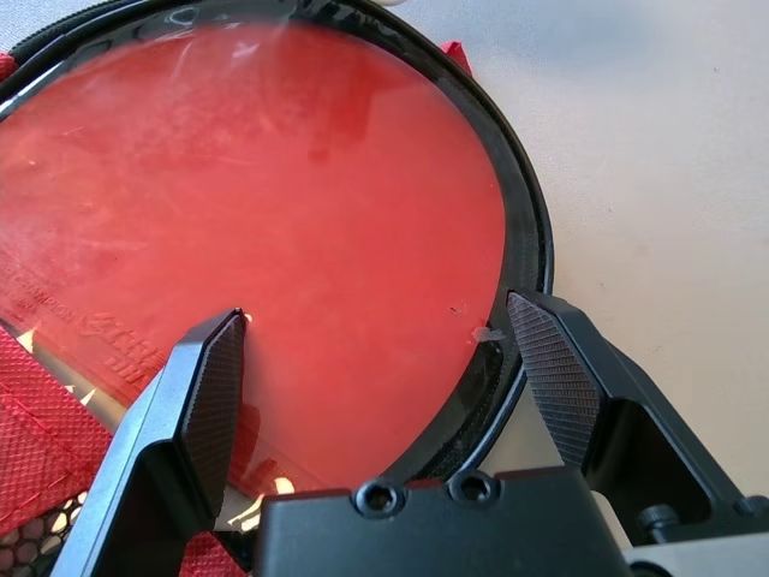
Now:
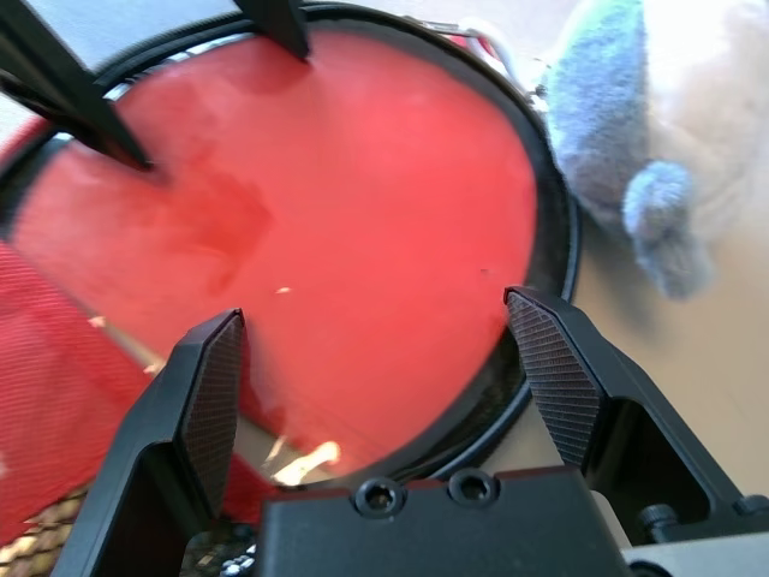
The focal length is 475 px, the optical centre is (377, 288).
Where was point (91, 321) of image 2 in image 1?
[20, 342]
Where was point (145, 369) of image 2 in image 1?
[83, 401]
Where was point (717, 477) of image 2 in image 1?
on the gripper
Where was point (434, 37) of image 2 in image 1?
[419, 39]
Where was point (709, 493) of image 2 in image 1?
on the gripper
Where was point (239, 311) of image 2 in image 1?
on the gripper
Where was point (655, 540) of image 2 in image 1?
on the gripper
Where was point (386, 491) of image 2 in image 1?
on the gripper
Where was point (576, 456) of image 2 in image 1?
on the gripper
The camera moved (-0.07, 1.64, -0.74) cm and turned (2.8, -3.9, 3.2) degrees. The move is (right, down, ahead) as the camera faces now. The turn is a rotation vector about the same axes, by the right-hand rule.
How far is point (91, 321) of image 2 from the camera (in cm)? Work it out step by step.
Same point in image 1: (20, 342)
Lens distortion: small
With the camera's turn undone = (20, 342) rotated by (-2.8, 3.9, -3.2) degrees = (70, 381)
Parallax in y = 381 - 321 = 60 px
Pixels from centre = 381 - 288 = 93 px
Depth = (focal length * move down - pixels from centre * move ahead) / parallax = (475 * 1.64 - 93 * (-0.74)) / 60 = (779 - (-68.82)) / 60 = 847.82 / 60 = 14.1 cm
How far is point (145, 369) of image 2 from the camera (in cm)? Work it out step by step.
Same point in image 1: (83, 401)
Lens distortion: small
With the camera's turn undone = (83, 401) rotated by (-2.8, 3.9, -3.2) degrees = (130, 436)
Parallax in y = 436 - 369 = 67 px
Pixels from centre = 436 - 288 = 148 px
Depth = (focal length * move down - pixels from centre * move ahead) / parallax = (475 * 1.64 - 148 * (-0.74)) / 67 = (779 - (-109.52)) / 67 = 888.52 / 67 = 13.3 cm
